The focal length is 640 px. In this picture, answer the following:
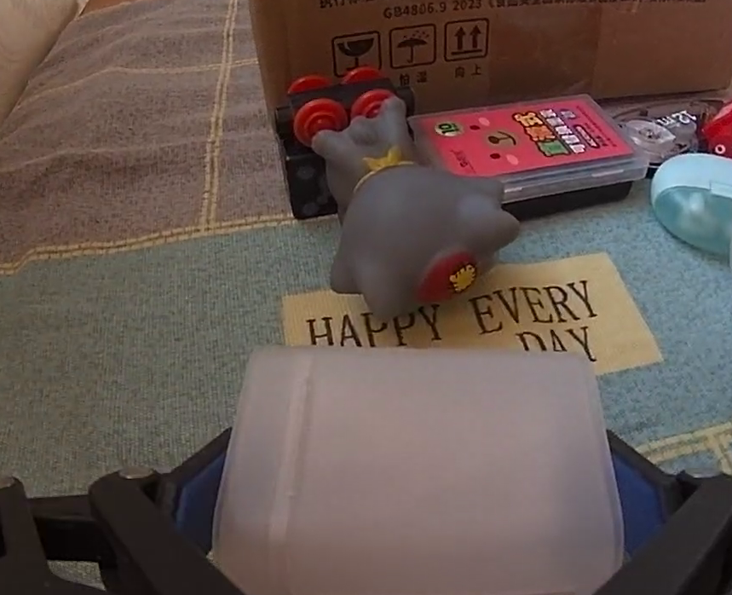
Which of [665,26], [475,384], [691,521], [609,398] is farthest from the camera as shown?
[665,26]

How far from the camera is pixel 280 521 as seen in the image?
11.6 cm

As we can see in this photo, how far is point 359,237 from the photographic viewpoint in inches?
7.50

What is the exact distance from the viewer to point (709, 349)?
19.0 centimetres

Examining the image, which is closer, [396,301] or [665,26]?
[396,301]

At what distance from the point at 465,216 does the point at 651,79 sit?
0.579 ft

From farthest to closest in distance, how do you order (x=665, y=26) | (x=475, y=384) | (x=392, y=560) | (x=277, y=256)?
(x=665, y=26)
(x=277, y=256)
(x=475, y=384)
(x=392, y=560)

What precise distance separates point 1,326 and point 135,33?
24.2cm

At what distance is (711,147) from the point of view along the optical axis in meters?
0.241

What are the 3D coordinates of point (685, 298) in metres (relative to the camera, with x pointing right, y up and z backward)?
(0.113, -0.001, -0.206)

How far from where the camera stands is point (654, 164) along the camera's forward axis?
0.250 metres

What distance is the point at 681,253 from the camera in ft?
0.726

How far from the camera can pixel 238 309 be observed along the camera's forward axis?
218mm

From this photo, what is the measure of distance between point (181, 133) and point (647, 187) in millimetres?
219

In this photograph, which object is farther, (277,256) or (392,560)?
(277,256)

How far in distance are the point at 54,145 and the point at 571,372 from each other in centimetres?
27.3

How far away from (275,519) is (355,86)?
0.168 m

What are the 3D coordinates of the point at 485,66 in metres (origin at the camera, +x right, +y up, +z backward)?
(0.052, 0.102, -0.265)

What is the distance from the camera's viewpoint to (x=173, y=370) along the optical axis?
0.661ft

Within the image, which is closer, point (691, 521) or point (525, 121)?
point (691, 521)

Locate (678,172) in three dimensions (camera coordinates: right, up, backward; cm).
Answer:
(12.1, 4.9, -22.3)

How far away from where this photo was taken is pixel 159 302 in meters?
0.223
